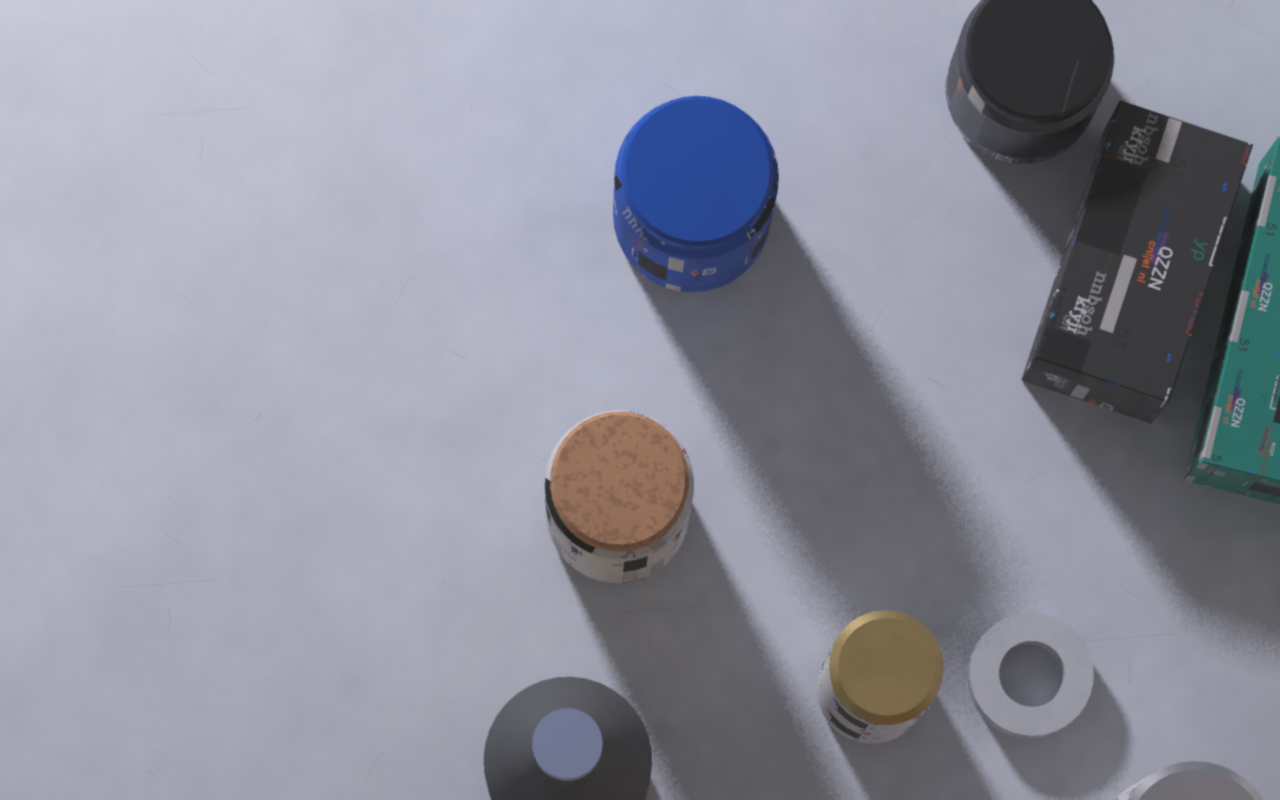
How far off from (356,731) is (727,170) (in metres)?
0.335

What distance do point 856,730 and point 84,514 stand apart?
394 millimetres

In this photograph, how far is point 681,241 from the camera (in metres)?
2.456

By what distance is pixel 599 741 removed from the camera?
2250mm

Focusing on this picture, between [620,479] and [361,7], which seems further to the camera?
[361,7]

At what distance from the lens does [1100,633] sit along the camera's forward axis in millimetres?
2561

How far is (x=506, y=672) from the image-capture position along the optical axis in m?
2.555

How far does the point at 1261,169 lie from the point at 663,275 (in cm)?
29.8

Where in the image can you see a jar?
[618,496]

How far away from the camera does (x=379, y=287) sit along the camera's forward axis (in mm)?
2580

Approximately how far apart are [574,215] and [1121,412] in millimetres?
285

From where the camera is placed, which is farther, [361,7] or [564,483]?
[361,7]

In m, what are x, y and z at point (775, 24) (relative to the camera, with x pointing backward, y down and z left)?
(-2.600, -0.186, -0.067)

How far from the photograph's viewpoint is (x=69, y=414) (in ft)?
8.430

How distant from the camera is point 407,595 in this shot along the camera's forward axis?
8.398ft

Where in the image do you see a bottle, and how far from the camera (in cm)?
(567,745), 225.0 cm

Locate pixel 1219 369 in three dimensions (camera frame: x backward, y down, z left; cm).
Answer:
(-252.5, -1.5, -27.8)

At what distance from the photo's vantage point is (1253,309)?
2.508 metres

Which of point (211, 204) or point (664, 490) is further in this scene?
point (211, 204)
